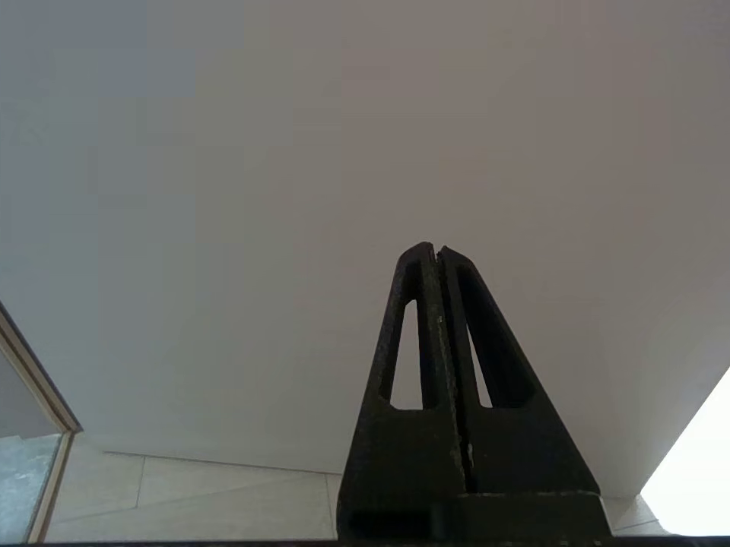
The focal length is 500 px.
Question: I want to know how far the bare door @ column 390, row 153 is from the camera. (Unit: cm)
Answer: Depth: 46.1 cm.

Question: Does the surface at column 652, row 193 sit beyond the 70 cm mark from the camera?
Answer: No.

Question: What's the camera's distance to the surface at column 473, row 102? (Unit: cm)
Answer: It's roughly 42.0 cm from the lens.

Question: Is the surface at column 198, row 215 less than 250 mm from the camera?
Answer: No.

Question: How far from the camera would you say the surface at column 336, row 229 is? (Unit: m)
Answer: Estimated at 0.525 m.

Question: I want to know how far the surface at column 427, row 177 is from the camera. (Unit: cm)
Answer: Its depth is about 47.2 cm.

